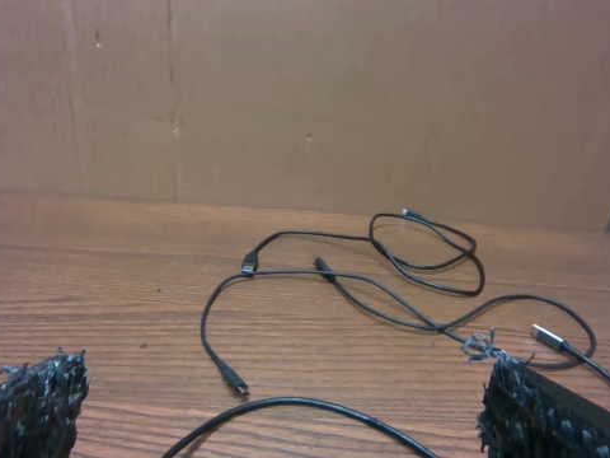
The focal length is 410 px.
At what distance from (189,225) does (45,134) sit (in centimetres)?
26.3

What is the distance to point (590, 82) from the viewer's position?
1.852 ft

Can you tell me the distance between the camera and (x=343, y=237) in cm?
56.7

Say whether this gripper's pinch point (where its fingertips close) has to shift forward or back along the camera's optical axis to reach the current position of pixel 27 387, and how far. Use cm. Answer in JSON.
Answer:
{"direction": "back", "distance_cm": 2.2}

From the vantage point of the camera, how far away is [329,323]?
39.8 cm

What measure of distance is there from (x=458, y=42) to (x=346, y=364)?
43.9cm

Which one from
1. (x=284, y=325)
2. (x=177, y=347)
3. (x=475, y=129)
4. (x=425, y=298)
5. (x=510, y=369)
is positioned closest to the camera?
(x=510, y=369)

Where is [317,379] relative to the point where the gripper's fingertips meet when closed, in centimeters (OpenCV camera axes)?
(1.4, 8.7, 23.8)

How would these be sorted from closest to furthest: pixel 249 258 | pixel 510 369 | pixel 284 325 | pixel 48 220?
1. pixel 510 369
2. pixel 284 325
3. pixel 249 258
4. pixel 48 220

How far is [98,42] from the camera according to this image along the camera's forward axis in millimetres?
538

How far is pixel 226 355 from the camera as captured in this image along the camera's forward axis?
34.8 centimetres

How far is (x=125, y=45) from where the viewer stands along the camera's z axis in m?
0.540

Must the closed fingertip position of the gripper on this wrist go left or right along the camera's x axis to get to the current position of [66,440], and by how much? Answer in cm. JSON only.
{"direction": "left", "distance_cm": 4.8}

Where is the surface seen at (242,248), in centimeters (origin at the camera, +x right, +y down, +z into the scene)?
(-8.0, 2.5, 51.8)

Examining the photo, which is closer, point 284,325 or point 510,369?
point 510,369

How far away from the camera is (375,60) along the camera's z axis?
551mm

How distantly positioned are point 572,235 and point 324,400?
0.513 metres

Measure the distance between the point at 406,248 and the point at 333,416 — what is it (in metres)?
0.296

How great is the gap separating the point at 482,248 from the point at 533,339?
188mm

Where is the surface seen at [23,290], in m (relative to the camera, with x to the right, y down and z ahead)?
(-0.285, 0.063, 0.404)

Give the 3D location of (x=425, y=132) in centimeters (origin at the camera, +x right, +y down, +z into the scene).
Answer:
(17.1, -13.7, 59.3)

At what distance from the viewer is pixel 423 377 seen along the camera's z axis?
1.129 feet

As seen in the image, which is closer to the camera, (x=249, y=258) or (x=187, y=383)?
(x=187, y=383)

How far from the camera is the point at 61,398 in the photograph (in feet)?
0.275

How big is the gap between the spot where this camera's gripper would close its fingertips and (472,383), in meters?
0.300

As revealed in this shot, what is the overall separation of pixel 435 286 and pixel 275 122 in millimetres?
309
